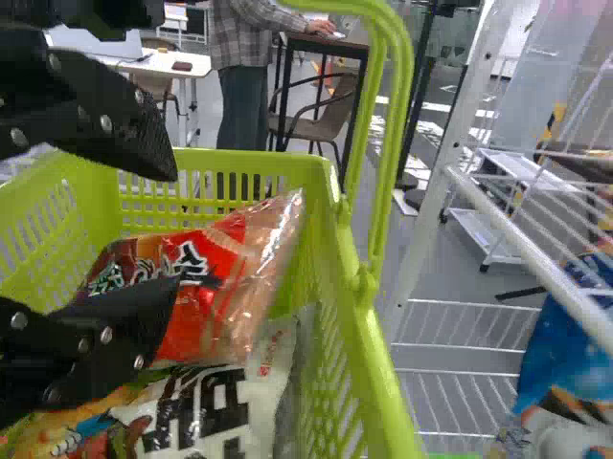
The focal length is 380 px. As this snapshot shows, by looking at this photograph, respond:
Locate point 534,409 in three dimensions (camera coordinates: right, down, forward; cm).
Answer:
(20.7, 17.0, 34.6)

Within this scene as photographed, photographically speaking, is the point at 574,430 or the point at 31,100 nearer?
the point at 31,100

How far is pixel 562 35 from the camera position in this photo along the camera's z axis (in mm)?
1814

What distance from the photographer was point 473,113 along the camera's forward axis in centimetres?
32.8

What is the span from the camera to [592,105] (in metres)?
1.66

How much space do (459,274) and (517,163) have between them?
0.73 metres

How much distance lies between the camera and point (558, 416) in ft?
1.05

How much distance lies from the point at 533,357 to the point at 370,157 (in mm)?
3077

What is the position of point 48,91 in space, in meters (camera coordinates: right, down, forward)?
(-0.080, -0.041, 0.113)

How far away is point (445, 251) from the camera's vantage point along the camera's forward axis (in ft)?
6.71

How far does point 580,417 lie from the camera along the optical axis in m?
0.31

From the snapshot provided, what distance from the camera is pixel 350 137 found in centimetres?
169.7

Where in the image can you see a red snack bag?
(212, 288)

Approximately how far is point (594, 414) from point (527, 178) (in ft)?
5.79

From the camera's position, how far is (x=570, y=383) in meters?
0.32

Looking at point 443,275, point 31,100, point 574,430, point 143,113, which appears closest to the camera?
point 31,100

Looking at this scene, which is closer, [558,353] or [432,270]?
[558,353]

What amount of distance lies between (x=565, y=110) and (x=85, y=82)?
237.5 centimetres
